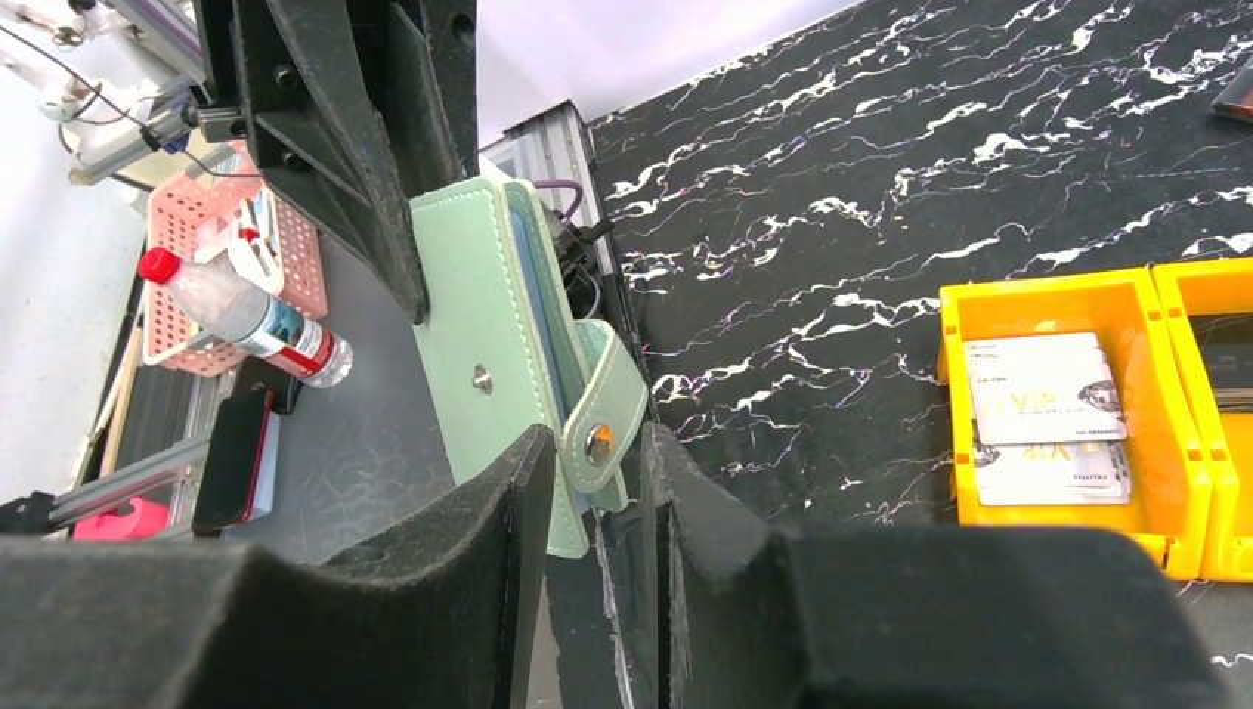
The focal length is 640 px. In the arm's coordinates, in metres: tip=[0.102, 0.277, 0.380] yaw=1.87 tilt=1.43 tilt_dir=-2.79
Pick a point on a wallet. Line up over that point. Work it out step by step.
Wallet: at (523, 365)
Going straight down, the gripper lands at: (807, 642)
Offset right in the picture ≈ -0.019 m
Offset up in the picture ≈ 0.023 m
Picture right, in the arm's axes = (cos(yaw), sin(yaw)) = (cos(1.87), sin(1.87)) = (-0.295, 0.956)
Picture up, in the arm's axes = (-sin(yaw), cos(yaw)) = (-0.956, -0.295)
Move = offset right × picture right + offset up × picture up = -0.019 × (-0.295, 0.956) + 0.023 × (-0.956, -0.295) = (-0.016, -0.025) m
New position = tip + move = (0.102, 0.277) + (-0.016, -0.025) = (0.086, 0.252) m
Length of the move = √((-0.016)² + (-0.025)²) = 0.030 m
Lined up to begin with (within 0.02 m)? 0.030 ≥ 0.02, so no
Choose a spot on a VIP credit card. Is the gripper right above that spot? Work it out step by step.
VIP credit card: at (1051, 405)
Going straight down, the gripper lands at: (807, 642)
Offset right in the picture ≈ 0.188 m
Offset up in the picture ≈ 0.135 m
Picture right, in the arm's axes = (cos(yaw), sin(yaw)) = (cos(1.87), sin(1.87)) = (-0.295, 0.956)
Picture up, in the arm's axes = (-sin(yaw), cos(yaw)) = (-0.956, -0.295)
Move = offset right × picture right + offset up × picture up = 0.188 × (-0.295, 0.956) + 0.135 × (-0.956, -0.295) = (-0.185, 0.140) m
New position = tip + move = (0.102, 0.277) + (-0.185, 0.140) = (-0.083, 0.417) m
Length of the move = √((-0.185)² + 0.140²) = 0.232 m
Lined up (within 0.02 m)? 0.232 ≥ 0.02, so no
